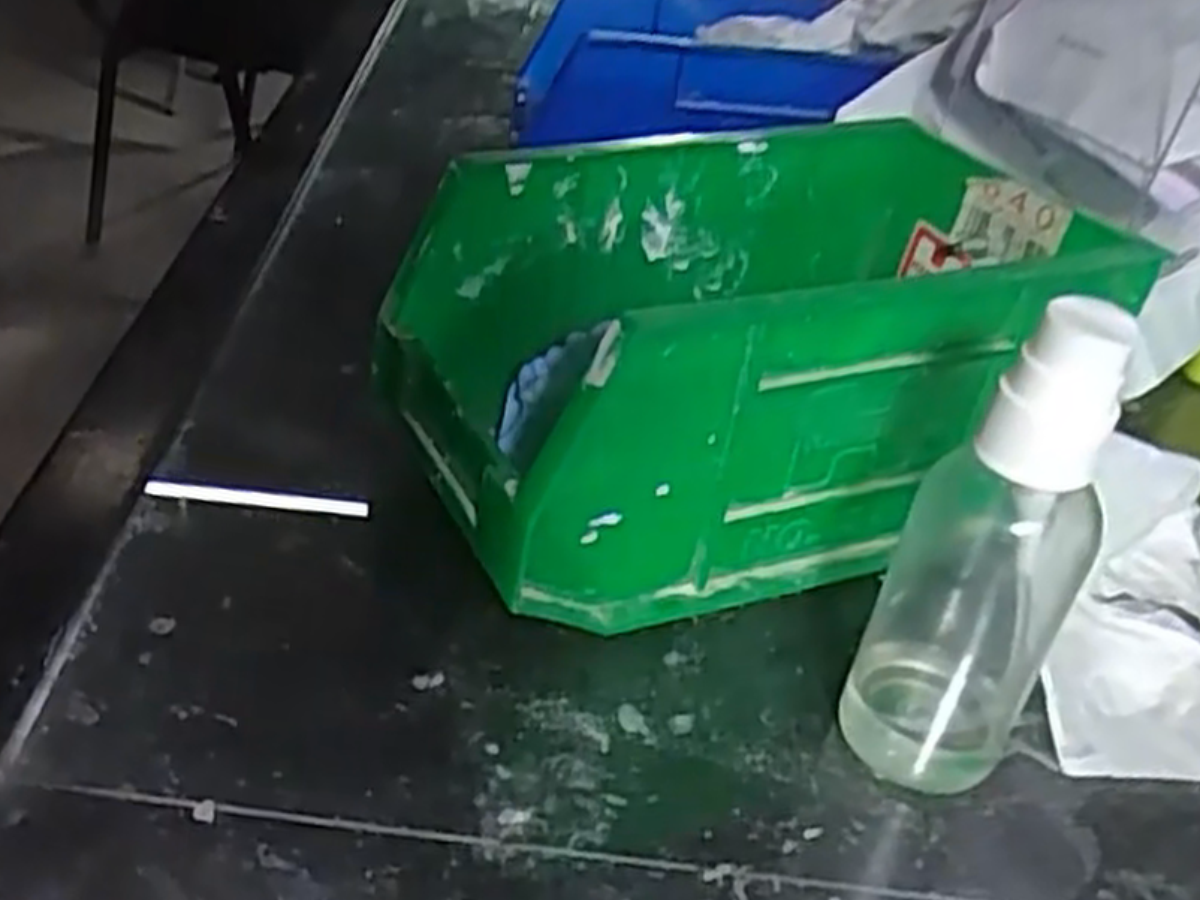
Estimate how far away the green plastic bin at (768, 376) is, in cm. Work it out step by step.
Opposite edges: (374, 336), (1162, 271)
True span ~ 21.5 cm
Span in the image = sqrt((1162 - 374)**2 + (336 - 271)**2) = 791 px
Focal length ~ 1180 px
Depth = focal length * true span / span in the image = 1180 * 21.5 / 791 = 32.1 cm
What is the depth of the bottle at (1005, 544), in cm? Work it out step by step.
Opposite edges: (1111, 302), (889, 780)
True span ~ 10.6 cm
Span in the image = sqrt((1111 - 889)**2 + (780 - 302)**2) = 527 px
Depth = focal length * true span / span in the image = 1180 * 10.6 / 527 = 23.7 cm
